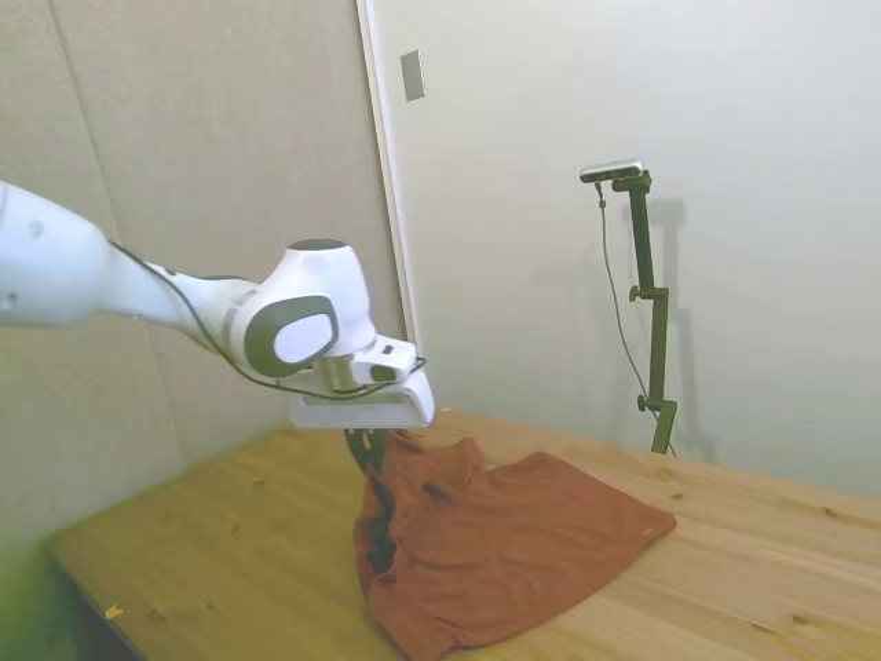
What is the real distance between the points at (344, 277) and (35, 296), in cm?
29.2
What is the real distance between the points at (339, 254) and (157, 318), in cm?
20.9
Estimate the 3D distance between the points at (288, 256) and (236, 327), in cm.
9.9
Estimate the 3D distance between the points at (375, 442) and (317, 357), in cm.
18.9
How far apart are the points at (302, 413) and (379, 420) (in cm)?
10.8
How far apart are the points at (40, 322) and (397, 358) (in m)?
0.360
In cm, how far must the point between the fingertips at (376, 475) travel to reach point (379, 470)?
2.5
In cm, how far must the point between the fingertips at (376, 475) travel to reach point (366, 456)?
4.4
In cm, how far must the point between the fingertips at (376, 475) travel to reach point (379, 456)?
4.8
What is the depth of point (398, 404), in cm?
70.0
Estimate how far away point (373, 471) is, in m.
0.770
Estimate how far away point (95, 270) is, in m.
0.448
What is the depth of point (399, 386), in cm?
67.7
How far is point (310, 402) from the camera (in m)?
0.730
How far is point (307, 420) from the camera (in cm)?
74.2
